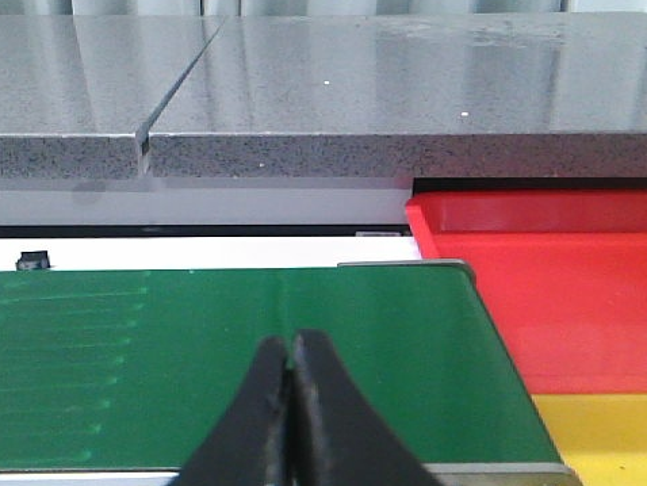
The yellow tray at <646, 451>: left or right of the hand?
right
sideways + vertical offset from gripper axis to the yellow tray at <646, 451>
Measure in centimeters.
right by 17.5 cm, down by 15.8 cm
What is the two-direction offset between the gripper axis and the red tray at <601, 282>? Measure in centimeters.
right by 22.8 cm, down by 15.2 cm
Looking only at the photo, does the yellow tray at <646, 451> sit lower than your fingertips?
yes
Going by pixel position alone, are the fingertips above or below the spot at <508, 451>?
above
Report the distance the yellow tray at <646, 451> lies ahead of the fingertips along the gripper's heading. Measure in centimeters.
16.5 cm
